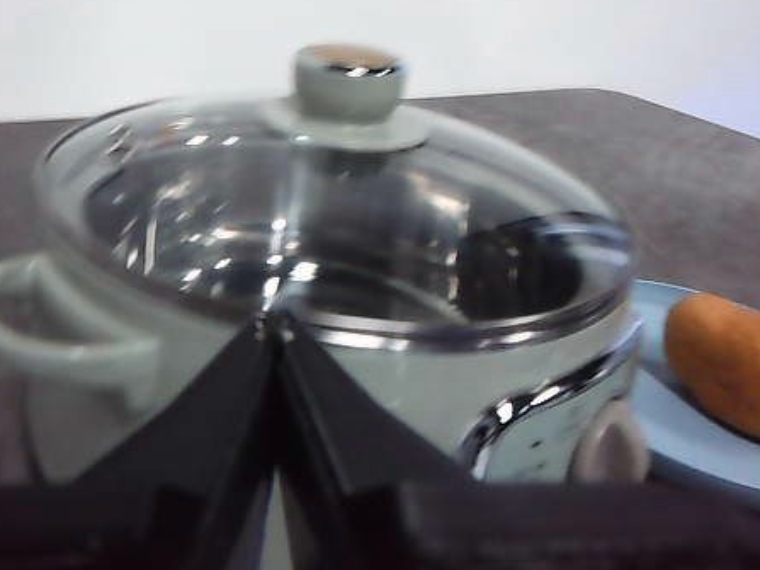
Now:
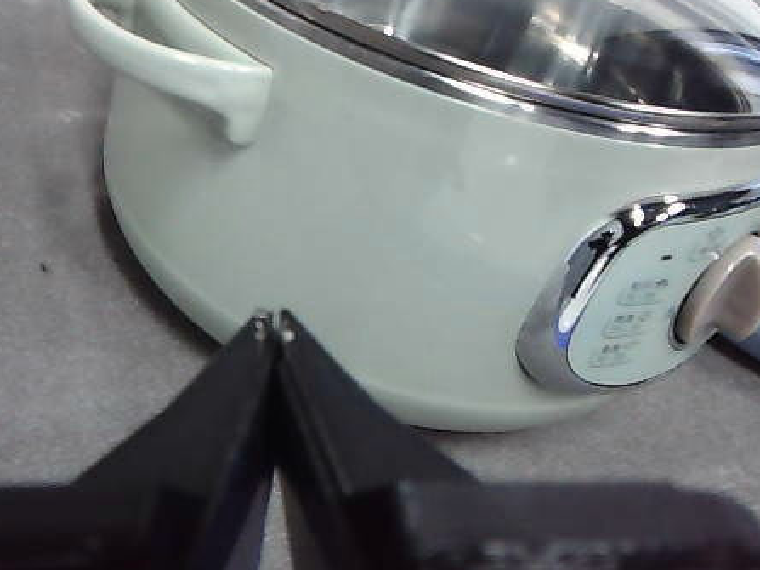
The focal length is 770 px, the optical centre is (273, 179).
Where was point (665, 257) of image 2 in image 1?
[536, 443]
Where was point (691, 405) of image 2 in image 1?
hidden
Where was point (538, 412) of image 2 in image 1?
out of view
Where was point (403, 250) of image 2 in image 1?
hidden
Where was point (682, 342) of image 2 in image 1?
hidden
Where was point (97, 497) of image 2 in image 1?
on the gripper
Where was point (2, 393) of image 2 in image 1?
out of view
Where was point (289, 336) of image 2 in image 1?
on the gripper
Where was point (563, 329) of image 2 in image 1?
hidden
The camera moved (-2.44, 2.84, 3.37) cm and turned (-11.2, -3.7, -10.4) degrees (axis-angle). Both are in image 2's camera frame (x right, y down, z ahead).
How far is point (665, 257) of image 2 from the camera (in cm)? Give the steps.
In image 1: (536, 443)
Lens distortion: small
Corrected for the turn = (536, 443) rotated by (11.2, 3.7, 10.4) degrees = (540, 333)
Shift in x = 540 − 665 = -125 px
Pixels from centre = 540 − 273 = 267 px
Depth = (focal length × move right − pixels from centre × move ahead) / shift = (770 × (-2.44) − 267 × 3.37) / (-125) = (-1878.8 − 899.79) / (-125) = -2778.59 / (-125) = 22.2 cm
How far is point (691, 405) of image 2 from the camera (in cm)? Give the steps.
In image 1: hidden, so can't triangulate
Depth ≈ 32.8 cm
